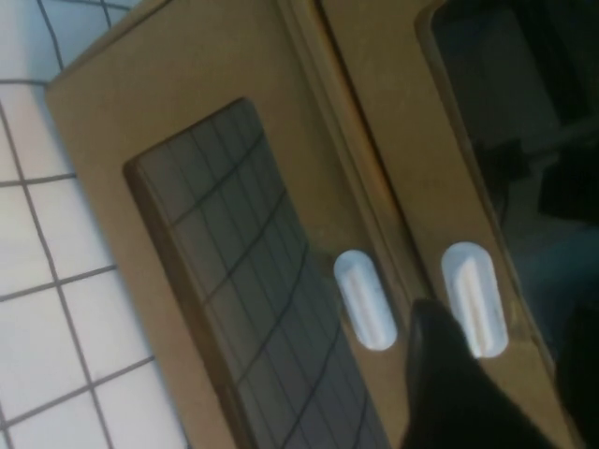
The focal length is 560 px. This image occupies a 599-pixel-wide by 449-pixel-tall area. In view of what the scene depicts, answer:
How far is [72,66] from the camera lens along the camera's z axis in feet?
0.856

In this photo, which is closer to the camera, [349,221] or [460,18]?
[460,18]

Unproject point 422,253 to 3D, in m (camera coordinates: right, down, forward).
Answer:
(0.046, 0.008, 0.198)

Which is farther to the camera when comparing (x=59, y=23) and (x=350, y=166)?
(x=59, y=23)

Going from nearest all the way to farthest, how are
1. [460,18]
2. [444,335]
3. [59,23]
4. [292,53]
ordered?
[444,335], [460,18], [292,53], [59,23]

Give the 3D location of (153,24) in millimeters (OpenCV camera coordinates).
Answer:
(-55, -83, 229)

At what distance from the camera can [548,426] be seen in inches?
7.46

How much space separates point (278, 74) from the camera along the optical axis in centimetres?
20.5

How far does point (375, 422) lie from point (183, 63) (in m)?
0.162

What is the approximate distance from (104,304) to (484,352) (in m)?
0.182

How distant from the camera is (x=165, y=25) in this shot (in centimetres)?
22.6

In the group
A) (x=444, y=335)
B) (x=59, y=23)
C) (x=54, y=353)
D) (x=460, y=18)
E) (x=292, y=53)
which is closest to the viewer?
(x=444, y=335)

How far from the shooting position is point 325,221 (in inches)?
8.36

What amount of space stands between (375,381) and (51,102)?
0.647 feet

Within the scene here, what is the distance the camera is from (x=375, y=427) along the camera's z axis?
0.224 metres

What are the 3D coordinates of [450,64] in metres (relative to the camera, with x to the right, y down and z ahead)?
(0.050, -0.053, 0.180)

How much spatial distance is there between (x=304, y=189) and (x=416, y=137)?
0.047 metres

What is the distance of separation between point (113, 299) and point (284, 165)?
128 mm

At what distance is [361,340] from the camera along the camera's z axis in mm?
214

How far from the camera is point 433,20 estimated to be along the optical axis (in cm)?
17.8

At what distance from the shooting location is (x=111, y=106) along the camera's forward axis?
0.253 meters

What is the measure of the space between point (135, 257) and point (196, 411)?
3.13 inches
